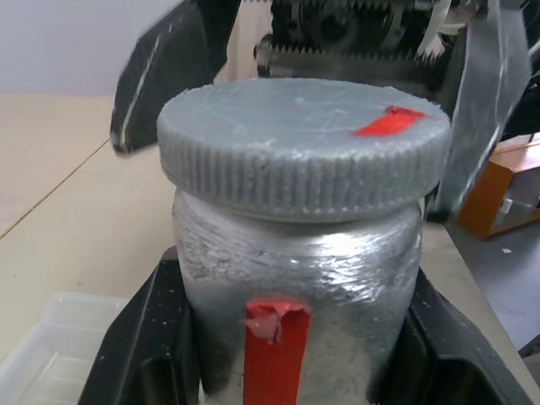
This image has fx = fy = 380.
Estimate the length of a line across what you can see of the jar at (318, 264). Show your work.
Real size ≈ 4.0 cm
Edges: (180, 264), (418, 264)
Size in pixels = 418 − 180 = 238 px
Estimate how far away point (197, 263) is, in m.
0.062
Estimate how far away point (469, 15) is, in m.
0.088
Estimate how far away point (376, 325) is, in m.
0.061
